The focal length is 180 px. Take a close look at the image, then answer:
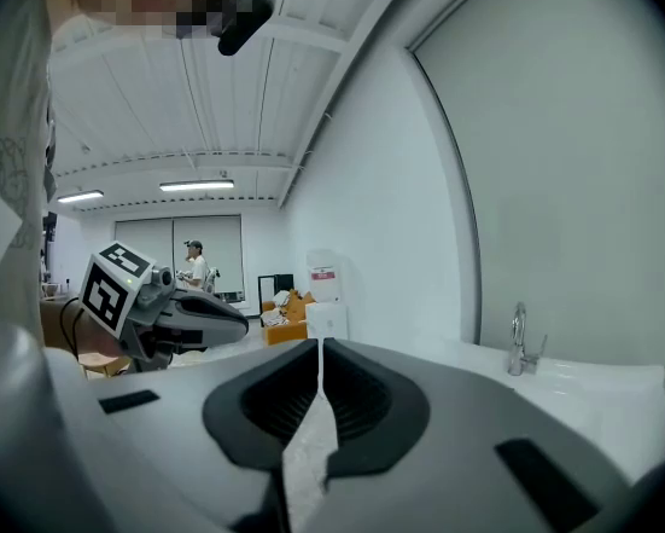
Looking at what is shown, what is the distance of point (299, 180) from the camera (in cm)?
287.2

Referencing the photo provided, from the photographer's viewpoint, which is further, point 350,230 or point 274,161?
point 274,161

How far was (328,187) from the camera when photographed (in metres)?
1.778

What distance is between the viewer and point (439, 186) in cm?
68.9

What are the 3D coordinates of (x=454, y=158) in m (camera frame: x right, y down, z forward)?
(0.588, -0.493, 0.698)

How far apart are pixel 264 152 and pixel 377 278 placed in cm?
245.9

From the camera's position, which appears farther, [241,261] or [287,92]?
[241,261]

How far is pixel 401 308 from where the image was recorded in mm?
988

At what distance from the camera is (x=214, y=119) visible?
1.433 m

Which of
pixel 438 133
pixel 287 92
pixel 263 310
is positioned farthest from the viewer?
pixel 263 310

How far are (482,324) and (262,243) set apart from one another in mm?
4279

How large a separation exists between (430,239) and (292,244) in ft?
10.156

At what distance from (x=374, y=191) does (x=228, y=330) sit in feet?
3.782

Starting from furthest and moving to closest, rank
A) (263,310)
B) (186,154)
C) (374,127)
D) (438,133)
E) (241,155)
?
1. (263,310)
2. (241,155)
3. (186,154)
4. (374,127)
5. (438,133)

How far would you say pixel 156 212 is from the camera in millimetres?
3298

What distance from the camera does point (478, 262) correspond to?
698 mm

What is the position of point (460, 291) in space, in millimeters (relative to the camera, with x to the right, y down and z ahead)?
(513, 108, 661)

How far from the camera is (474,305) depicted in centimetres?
69.6

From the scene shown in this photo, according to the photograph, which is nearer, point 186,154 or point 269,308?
point 186,154

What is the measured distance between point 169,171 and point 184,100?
1232 mm

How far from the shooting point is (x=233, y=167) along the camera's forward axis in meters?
2.233

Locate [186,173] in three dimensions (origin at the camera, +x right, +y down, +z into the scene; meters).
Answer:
(-2.513, -1.575, 2.350)

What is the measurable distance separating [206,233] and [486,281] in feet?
16.409
